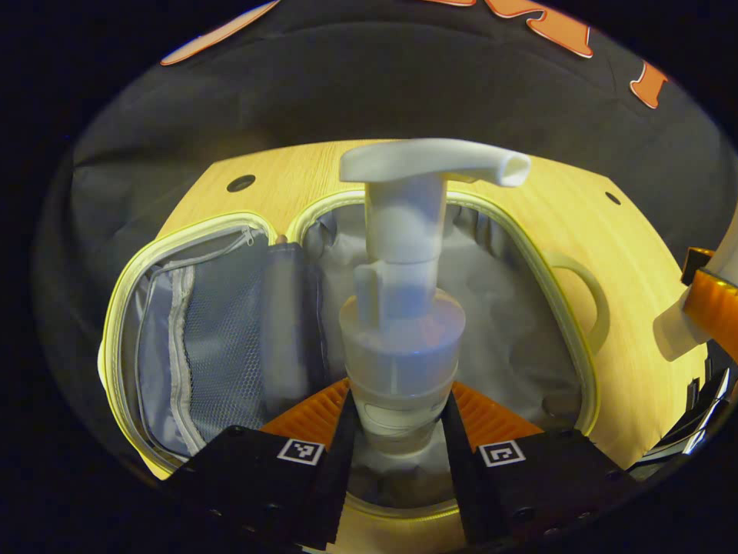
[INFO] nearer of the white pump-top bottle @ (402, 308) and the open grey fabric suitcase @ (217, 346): white pump-top bottle
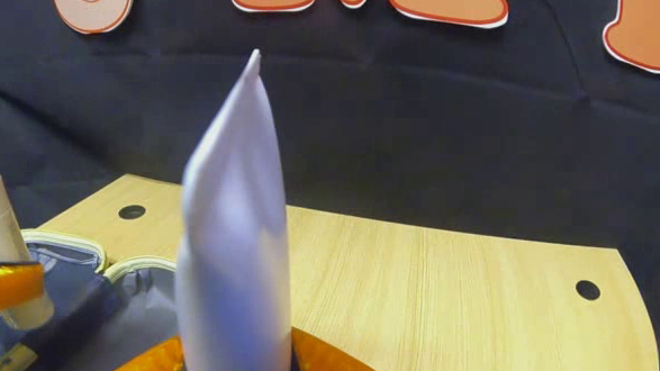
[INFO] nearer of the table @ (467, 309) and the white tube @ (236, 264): white tube
